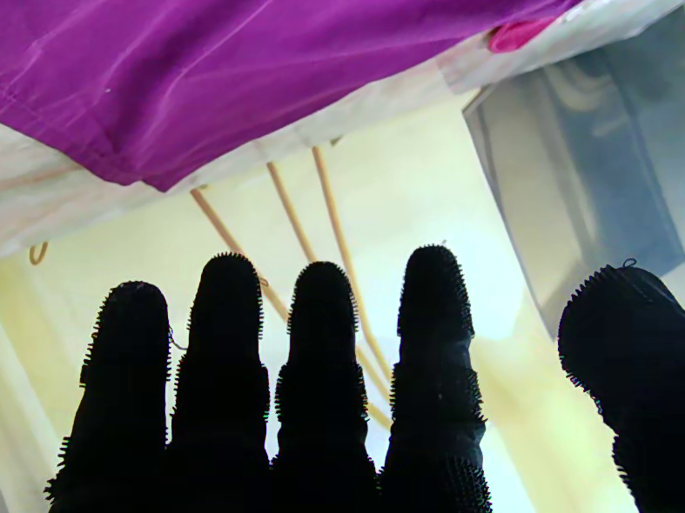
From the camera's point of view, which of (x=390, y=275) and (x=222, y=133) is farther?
(x=390, y=275)

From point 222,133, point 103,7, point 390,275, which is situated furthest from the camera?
point 390,275

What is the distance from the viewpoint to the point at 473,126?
0.706 m

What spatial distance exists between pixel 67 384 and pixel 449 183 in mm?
529

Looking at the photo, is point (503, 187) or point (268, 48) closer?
point (268, 48)

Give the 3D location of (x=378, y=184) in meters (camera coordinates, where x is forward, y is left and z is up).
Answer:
(0.635, -0.046, 0.094)

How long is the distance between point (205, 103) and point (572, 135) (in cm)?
67.6

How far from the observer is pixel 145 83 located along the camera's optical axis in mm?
234

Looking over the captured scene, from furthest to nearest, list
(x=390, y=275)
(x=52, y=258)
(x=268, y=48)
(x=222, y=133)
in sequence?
(x=390, y=275), (x=52, y=258), (x=222, y=133), (x=268, y=48)

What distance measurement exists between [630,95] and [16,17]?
3.109 feet

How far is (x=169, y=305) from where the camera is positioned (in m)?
0.505

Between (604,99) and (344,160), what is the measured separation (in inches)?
19.80

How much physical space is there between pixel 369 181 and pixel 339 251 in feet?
0.343

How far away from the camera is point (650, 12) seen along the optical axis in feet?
2.398

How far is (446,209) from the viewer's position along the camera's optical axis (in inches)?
26.52

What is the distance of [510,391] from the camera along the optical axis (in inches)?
26.47

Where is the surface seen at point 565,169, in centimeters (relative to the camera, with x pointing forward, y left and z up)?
(77.1, -35.0, 13.7)

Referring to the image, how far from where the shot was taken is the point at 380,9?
28.8 centimetres

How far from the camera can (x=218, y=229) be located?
54.3cm

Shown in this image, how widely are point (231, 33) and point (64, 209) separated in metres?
0.229

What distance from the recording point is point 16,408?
16.47 inches

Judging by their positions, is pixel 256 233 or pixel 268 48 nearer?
pixel 268 48

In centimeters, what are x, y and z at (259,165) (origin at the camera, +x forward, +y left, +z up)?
(56.9, 9.9, 10.8)
